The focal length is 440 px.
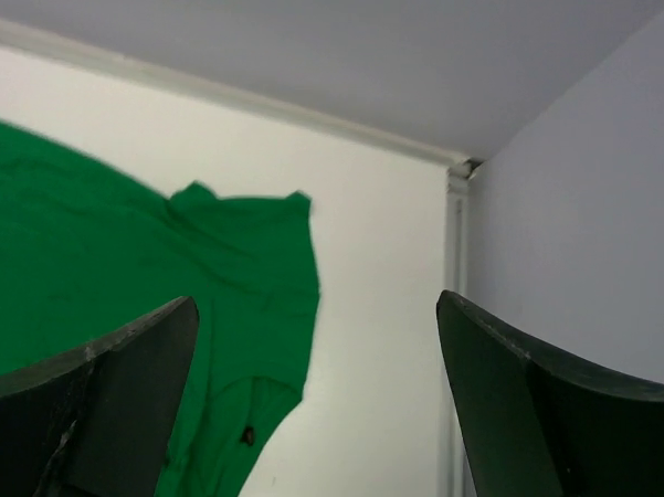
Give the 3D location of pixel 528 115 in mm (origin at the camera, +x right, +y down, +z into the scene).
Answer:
(269, -182, 592)

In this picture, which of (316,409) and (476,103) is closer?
(316,409)

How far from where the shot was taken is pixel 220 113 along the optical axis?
60.3cm

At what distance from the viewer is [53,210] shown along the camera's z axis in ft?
1.614

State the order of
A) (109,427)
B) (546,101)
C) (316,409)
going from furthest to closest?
(546,101) > (316,409) > (109,427)

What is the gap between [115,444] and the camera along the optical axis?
0.304 ft

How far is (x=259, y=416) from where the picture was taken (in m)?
0.474

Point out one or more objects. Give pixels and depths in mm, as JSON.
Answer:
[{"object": "grey side wall", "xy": [594, 198], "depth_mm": 477}, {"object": "green shirt", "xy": [109, 265], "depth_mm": 488}]

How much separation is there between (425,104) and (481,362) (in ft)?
1.824

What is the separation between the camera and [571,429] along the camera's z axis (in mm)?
67

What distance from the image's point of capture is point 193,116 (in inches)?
23.23

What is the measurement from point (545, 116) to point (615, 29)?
0.145 meters

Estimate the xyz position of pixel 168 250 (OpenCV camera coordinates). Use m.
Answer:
(-0.192, 0.002, 0.512)

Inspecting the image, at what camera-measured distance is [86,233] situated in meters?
0.493

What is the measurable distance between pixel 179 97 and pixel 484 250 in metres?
0.493

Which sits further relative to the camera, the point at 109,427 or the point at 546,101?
the point at 546,101

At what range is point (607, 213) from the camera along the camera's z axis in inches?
18.01

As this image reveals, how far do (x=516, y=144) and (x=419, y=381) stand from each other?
1.228ft
